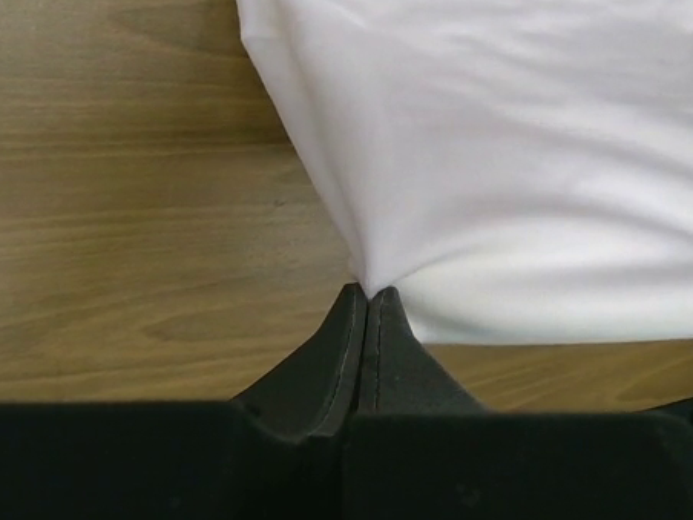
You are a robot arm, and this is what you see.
- Tell me how far into the scene pixel (186, 197) sits, measured from the camera. Use a full sentence.
- The estimated depth of pixel (186, 197) from the camera is 0.274 m.
- How far back from the lens is pixel (82, 109)? Use a full sentence.
- From the viewpoint of this photo, pixel (82, 109) is 0.250 m away.
- How far away does pixel (17, 324) sit from the point where this was shot? Use a full sentence.
- From the look of it, pixel (17, 324) is 0.264 m from the camera.
- Pixel (83, 82) — depth? Use a full sentence.
- The z-distance from the camera to pixel (83, 82) is 0.247 m.
- depth from camera for pixel (36, 42)
Use a full sentence.
- Seen from the camera, pixel (36, 42) lies at a depth of 0.237 m.
